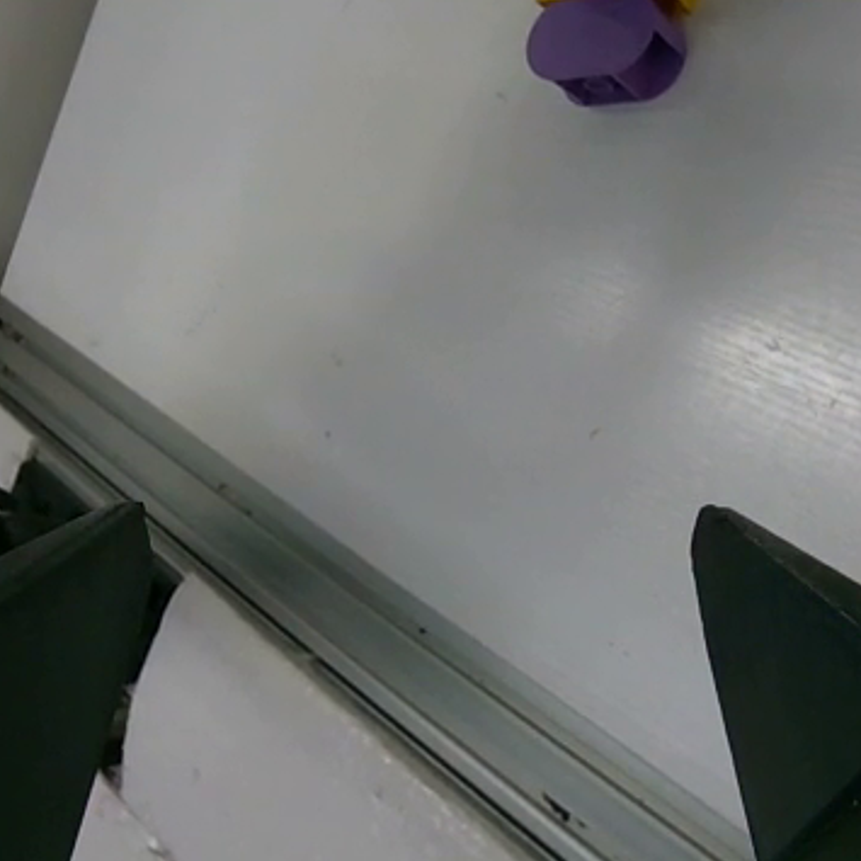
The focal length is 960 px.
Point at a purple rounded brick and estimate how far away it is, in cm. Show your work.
Pixel: (609, 47)
Endpoints: (527, 58), (684, 38)
Size in pixels = √((684 - 527)² + (58 - 38)²) = 158 px
True size ≈ 6.7 cm
Distance from the camera = focal length · true size / size in pixels = 960 · 6.7 / 158 = 40.7 cm
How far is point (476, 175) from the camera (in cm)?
46.9
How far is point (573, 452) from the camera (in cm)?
41.3
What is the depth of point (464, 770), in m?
0.43
